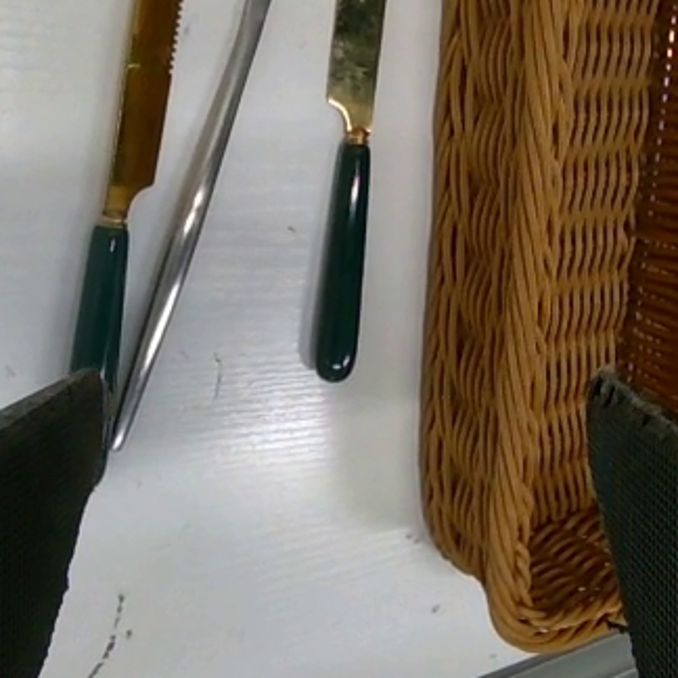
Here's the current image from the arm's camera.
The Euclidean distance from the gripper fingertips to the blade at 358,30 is 150 mm.
